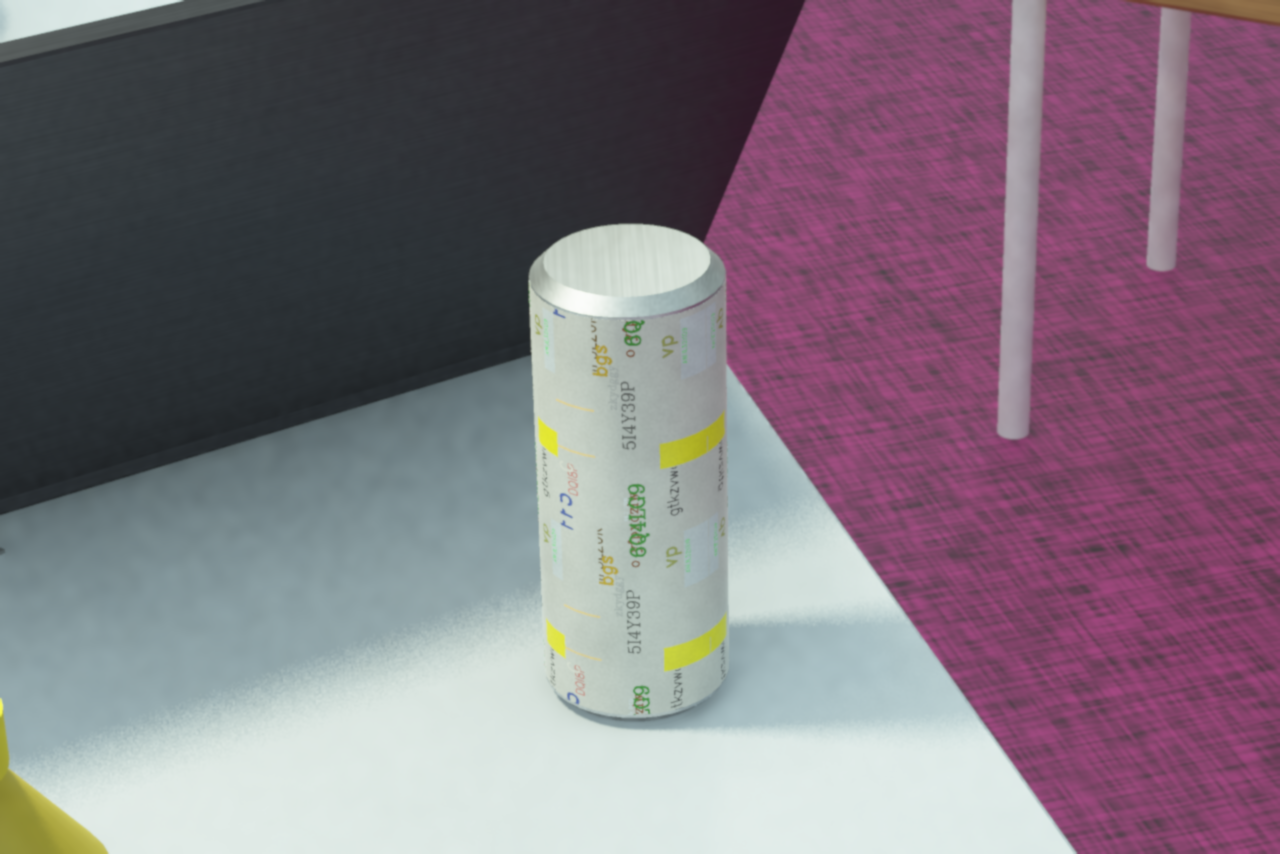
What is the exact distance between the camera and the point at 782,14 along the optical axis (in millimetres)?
1030

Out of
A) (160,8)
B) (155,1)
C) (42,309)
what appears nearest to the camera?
(160,8)

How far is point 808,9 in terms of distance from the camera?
3863 millimetres

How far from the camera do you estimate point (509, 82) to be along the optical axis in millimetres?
984

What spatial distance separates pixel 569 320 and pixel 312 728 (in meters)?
0.148

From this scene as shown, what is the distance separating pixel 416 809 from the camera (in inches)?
35.29

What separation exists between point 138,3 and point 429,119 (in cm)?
48.7

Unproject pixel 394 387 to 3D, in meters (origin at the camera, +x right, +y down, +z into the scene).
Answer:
(-0.082, -0.013, 1.100)

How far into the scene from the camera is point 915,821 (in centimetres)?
88.7

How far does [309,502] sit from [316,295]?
0.067 metres

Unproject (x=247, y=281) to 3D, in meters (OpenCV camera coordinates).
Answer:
(-0.119, -0.044, 1.002)

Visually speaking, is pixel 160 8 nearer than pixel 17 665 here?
Yes

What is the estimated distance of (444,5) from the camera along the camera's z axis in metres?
0.934

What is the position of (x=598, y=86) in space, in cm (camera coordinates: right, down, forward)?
(-1.3, -10.4, 101.1)

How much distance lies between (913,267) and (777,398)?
1.000ft

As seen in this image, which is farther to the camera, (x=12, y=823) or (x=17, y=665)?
(x=17, y=665)

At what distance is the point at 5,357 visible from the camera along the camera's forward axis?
0.970 meters

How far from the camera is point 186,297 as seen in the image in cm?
99.2

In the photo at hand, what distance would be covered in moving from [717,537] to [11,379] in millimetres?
224

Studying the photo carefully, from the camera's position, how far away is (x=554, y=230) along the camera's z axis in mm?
1069

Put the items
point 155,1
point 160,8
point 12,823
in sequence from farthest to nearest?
1. point 155,1
2. point 160,8
3. point 12,823

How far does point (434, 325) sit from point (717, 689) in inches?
7.90

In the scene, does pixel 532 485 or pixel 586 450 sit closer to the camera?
pixel 586 450
